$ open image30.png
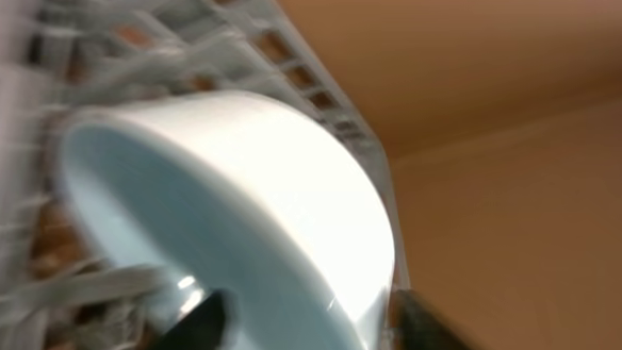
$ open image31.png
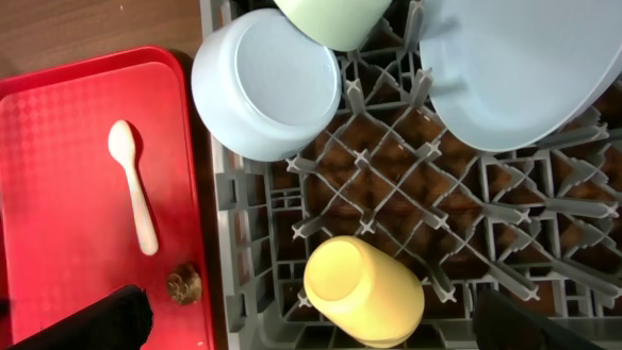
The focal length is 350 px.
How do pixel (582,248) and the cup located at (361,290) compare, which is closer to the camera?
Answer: the cup located at (361,290)
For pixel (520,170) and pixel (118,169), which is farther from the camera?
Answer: pixel (118,169)
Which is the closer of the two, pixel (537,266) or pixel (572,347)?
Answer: pixel (572,347)
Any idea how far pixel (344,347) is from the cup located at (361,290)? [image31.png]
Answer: 88mm
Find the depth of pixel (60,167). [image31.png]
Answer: 417mm
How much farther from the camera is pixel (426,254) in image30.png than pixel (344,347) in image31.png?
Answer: 300mm
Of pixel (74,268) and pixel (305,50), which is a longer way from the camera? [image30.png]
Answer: pixel (305,50)
